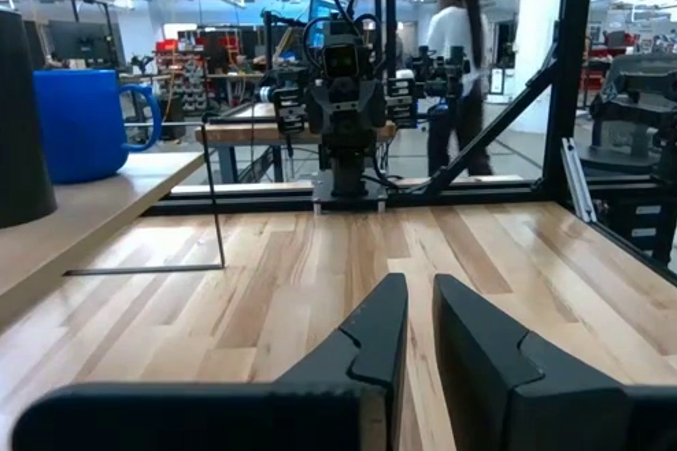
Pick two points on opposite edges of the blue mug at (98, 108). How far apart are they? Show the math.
Actual size: about 9.2 cm
Edge pixels: (93, 70), (108, 176)
Size in the image = sqrt((108 - 93)^2 + (176 - 70)^2) = 107 px
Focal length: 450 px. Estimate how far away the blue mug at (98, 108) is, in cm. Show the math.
Depth = focal length * actual size / size in the image = 450 * 9.2 / 107 = 38.7 cm
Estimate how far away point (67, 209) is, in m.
0.33
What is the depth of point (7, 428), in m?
0.33
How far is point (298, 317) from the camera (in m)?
0.46
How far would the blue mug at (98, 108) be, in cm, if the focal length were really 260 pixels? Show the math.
Depth = focal length * actual size / size in the image = 260 * 9.2 / 107 = 22.4 cm
